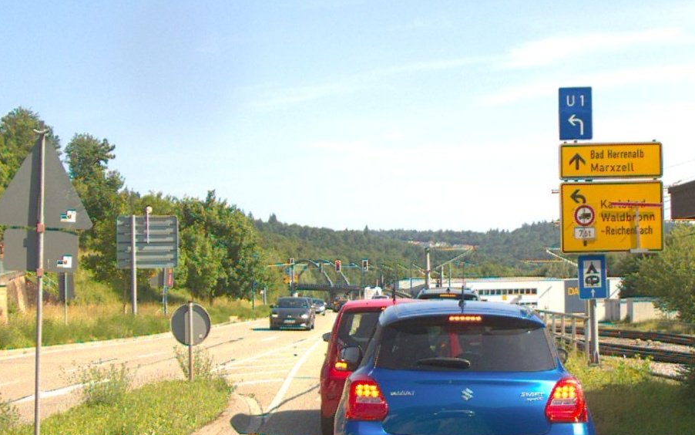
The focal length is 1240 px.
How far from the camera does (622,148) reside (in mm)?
21793

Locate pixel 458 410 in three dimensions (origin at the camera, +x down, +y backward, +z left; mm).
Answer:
(1162, -7785, -695)

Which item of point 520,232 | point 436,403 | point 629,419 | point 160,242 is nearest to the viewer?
point 436,403

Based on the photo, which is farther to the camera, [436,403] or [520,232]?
[520,232]

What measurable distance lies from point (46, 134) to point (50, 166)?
262 millimetres

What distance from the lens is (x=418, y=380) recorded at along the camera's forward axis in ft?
25.9

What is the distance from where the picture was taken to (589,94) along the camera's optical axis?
72.0 ft

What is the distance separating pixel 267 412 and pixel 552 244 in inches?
292

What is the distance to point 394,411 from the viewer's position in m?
7.98

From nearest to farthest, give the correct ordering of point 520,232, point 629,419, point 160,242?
point 629,419
point 520,232
point 160,242

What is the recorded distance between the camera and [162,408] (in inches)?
559

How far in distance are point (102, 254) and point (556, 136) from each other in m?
49.4

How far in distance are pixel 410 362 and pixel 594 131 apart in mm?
14812

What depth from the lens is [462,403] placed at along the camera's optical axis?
7.79m

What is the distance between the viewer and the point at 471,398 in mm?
7520

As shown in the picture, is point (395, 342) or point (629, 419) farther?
point (629, 419)

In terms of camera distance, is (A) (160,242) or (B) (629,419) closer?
(B) (629,419)

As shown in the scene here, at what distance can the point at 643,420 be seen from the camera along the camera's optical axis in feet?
42.7

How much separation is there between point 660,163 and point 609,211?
118 centimetres

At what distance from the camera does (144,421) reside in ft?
38.1

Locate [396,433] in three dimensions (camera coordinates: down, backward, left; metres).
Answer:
(1.30, -7.82, -0.31)

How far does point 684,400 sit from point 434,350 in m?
6.96

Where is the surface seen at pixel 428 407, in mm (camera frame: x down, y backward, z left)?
(1145, -7795, -511)
